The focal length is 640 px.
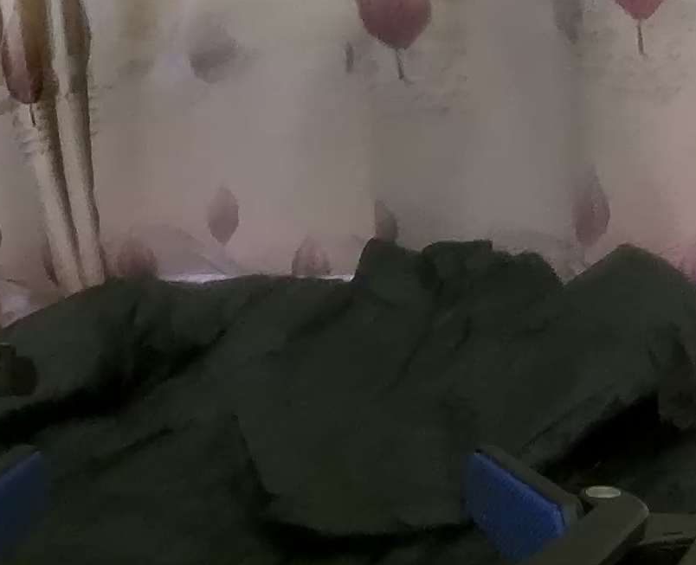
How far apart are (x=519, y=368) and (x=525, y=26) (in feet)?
1.409

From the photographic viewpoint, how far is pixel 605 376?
322mm

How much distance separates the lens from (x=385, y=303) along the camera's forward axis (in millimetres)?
653

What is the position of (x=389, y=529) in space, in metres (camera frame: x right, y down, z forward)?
(0.023, 0.124, 0.309)

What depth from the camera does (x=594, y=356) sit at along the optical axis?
0.342m

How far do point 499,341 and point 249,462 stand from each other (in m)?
0.207

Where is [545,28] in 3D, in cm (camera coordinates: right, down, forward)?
(22.1, -27.6, 64.6)

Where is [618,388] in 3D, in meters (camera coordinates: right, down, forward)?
(0.141, 0.053, 0.311)

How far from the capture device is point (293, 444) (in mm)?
396

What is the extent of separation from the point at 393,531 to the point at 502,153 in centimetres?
50.7

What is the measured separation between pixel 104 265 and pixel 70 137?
0.208 metres

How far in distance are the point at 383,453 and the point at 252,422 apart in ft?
0.306

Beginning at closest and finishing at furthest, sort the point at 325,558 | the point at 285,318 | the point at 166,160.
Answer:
1. the point at 325,558
2. the point at 285,318
3. the point at 166,160

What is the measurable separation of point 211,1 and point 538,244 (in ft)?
1.716

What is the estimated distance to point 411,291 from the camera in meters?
0.655

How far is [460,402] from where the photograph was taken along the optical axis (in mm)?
425

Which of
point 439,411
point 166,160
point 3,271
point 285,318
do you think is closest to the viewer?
point 439,411

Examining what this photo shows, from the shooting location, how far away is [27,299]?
111.6 cm

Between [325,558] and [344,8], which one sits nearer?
[325,558]

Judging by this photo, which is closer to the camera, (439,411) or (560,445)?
(560,445)

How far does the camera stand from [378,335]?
0.597m

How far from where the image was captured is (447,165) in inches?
28.90

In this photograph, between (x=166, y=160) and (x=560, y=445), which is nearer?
(x=560, y=445)
